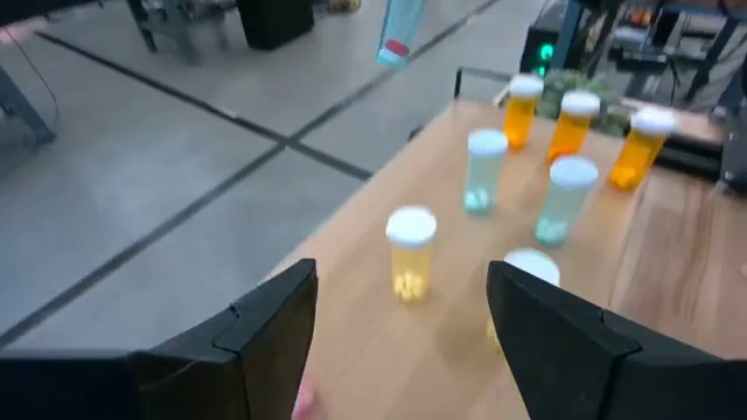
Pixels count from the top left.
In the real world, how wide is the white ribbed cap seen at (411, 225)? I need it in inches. Approx. 1.0 in
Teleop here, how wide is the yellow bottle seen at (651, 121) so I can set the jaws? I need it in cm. Approx. 2.6 cm
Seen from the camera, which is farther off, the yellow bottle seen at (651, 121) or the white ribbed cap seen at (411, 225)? The yellow bottle
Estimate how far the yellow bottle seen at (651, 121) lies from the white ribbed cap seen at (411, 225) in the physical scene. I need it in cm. Approx. 20.0 cm
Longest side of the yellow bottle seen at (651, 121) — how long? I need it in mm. Approx. 63 mm
